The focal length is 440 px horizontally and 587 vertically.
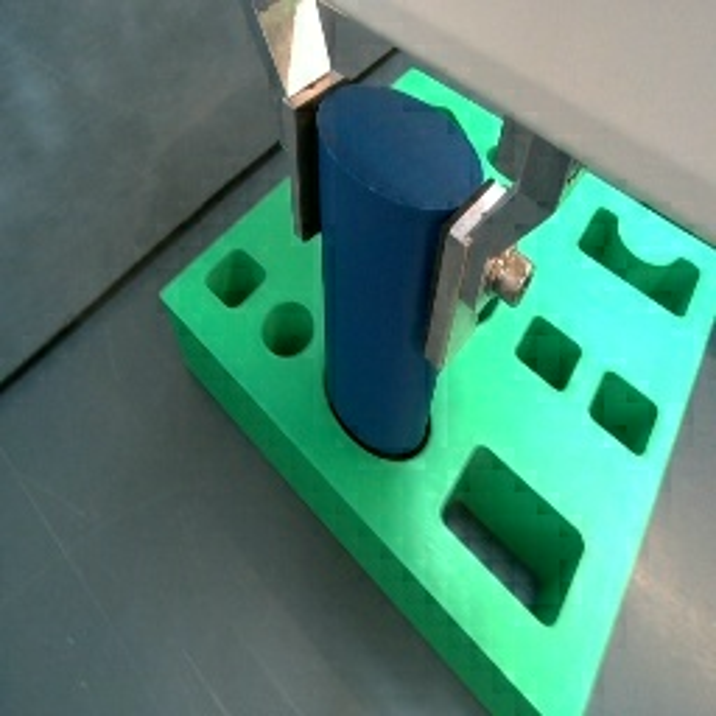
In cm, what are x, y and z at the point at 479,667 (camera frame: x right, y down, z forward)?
(5.1, 8.9, 16.9)

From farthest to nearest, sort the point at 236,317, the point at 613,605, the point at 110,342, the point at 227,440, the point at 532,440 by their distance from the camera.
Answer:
the point at 110,342 > the point at 227,440 > the point at 236,317 > the point at 532,440 > the point at 613,605

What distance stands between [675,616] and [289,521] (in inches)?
7.62

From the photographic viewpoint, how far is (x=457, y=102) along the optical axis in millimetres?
302

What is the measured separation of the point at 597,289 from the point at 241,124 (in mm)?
263

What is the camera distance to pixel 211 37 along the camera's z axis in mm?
318

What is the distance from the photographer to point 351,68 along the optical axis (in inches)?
16.22

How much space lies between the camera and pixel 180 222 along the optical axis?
313 mm

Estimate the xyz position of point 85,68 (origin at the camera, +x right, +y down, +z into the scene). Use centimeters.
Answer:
(-16.5, -13.7, 27.1)

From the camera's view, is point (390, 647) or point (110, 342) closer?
point (390, 647)

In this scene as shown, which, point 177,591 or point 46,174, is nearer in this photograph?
point 177,591

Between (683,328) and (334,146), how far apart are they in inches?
8.21

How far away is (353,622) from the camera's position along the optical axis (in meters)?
0.207

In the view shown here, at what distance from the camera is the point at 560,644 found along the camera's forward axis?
160mm

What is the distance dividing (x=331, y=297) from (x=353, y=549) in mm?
99

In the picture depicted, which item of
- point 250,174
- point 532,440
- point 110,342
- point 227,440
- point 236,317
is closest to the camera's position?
point 532,440

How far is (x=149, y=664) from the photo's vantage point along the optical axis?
19.7 cm

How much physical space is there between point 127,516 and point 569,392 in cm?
22.6

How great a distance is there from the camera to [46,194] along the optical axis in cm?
26.2

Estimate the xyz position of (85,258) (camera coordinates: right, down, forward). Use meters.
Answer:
(-0.168, -0.049, 0.276)

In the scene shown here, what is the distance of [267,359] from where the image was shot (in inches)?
8.31

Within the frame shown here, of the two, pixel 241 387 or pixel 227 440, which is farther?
pixel 227 440

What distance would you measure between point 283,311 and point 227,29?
20.1 cm
